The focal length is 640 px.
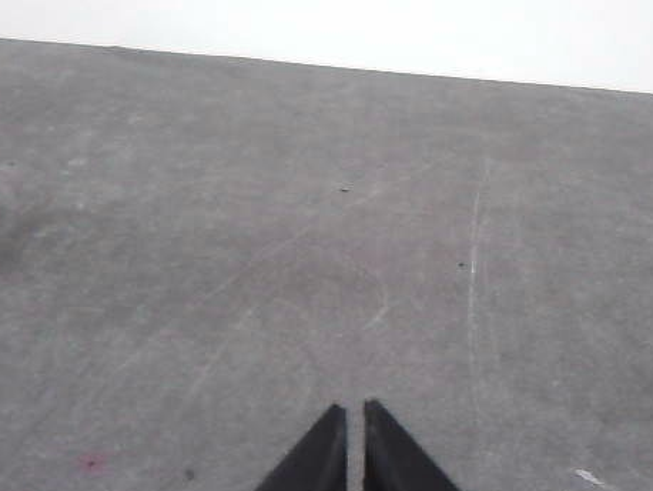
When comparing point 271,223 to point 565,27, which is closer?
point 271,223

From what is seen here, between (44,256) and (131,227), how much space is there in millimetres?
51

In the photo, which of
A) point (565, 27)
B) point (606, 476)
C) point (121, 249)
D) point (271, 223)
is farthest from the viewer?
point (565, 27)

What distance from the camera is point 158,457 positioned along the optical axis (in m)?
0.25

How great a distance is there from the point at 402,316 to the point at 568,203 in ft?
0.64

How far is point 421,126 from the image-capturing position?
1.869 ft

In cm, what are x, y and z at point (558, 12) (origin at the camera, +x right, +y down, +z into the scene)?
(23.7, -23.8, 66.3)

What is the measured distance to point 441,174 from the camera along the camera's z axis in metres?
0.49

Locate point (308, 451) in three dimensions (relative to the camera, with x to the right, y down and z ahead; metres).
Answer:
(-0.003, 0.033, 0.102)

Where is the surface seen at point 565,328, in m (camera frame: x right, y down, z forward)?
(0.126, 0.044, 0.334)

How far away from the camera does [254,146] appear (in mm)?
505

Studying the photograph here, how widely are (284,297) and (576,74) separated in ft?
1.66

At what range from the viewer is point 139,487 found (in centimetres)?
23.7

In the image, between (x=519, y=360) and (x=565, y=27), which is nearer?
(x=519, y=360)

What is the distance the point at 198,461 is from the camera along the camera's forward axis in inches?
9.75

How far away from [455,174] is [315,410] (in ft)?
0.88

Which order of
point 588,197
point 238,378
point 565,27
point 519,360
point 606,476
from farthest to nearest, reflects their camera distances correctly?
1. point 565,27
2. point 588,197
3. point 519,360
4. point 238,378
5. point 606,476

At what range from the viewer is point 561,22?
66.8 cm

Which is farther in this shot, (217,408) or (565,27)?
(565,27)

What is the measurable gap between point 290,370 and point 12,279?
15.7 cm

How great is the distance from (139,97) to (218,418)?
1.264ft

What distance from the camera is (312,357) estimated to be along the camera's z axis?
0.991 feet

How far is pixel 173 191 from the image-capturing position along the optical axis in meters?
0.43
